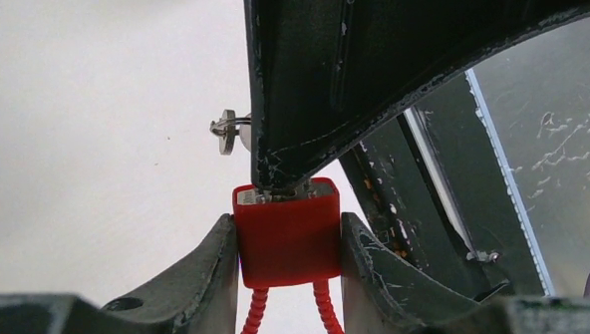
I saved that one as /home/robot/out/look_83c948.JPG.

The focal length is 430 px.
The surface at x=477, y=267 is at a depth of 42.7 cm.
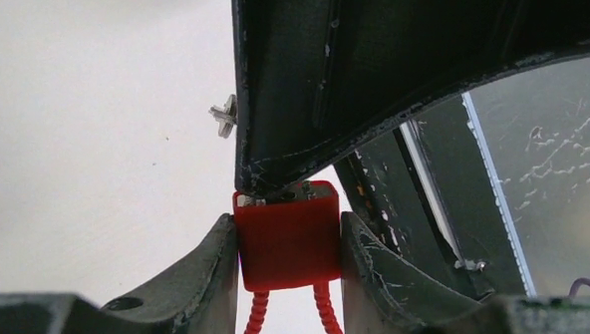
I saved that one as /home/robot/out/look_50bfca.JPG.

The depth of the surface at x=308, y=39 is 9.8 cm.
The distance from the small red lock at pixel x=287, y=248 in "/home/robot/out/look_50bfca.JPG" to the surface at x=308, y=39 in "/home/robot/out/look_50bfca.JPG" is 6.6 cm.
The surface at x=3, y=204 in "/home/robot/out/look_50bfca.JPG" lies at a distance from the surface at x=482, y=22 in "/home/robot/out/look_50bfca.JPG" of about 34.2 cm.
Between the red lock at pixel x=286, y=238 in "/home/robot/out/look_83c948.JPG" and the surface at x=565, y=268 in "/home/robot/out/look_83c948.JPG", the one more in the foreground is the red lock at pixel x=286, y=238 in "/home/robot/out/look_83c948.JPG".
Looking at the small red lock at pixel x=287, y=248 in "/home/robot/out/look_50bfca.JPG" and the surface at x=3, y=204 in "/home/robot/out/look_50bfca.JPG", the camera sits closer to the small red lock at pixel x=287, y=248 in "/home/robot/out/look_50bfca.JPG".
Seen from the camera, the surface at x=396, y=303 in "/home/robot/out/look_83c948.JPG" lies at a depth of 7.3 cm.
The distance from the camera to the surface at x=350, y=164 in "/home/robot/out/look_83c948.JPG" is 38.2 cm.
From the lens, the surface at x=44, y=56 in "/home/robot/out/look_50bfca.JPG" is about 30.7 cm away.
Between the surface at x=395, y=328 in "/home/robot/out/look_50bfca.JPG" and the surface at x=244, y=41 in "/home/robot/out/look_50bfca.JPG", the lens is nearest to the surface at x=395, y=328 in "/home/robot/out/look_50bfca.JPG".
